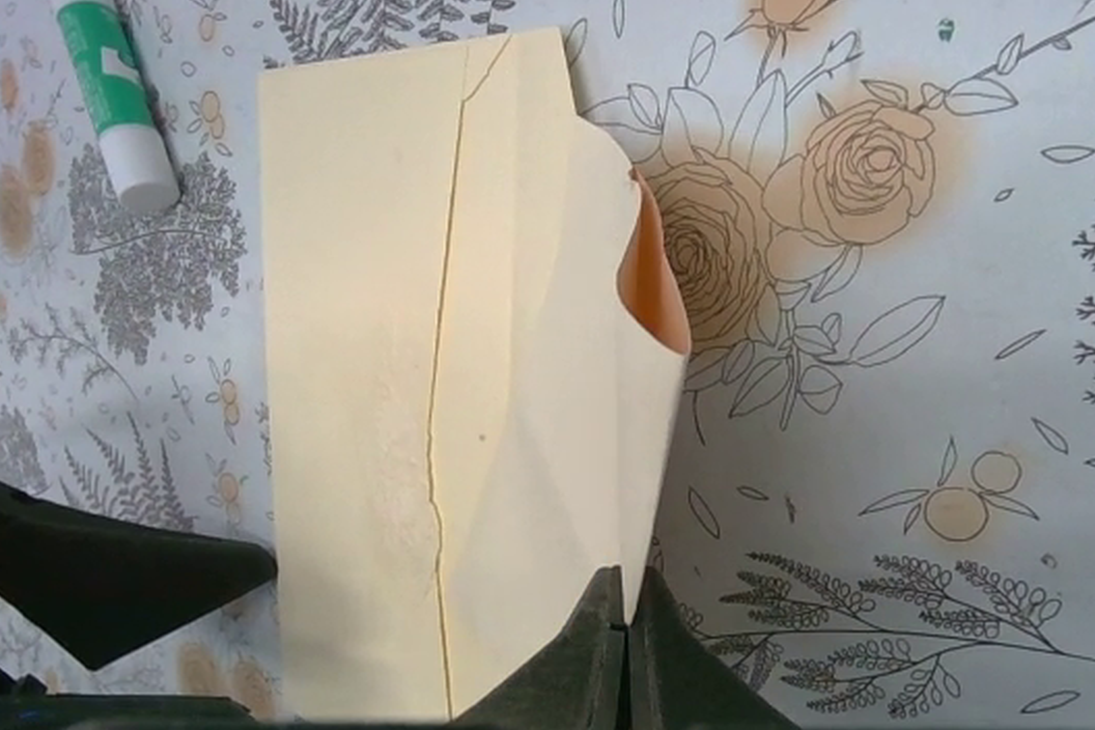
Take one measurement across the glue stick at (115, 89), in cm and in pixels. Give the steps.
True span ≈ 1.9 cm
Opposite edges: (86, 100), (141, 81)
Span in the image = √((141 - 86)² + (100 - 81)²) = 58 px
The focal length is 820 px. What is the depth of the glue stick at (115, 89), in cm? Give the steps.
Depth = focal length × true span / span in the image = 820 × 1.9 / 58 = 26.9 cm
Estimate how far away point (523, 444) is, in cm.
21.2
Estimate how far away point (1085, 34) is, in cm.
13.0
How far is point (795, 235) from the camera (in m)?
0.164
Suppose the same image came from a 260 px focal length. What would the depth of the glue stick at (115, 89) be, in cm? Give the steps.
Depth = focal length × true span / span in the image = 260 × 1.9 / 58 = 8.5 cm
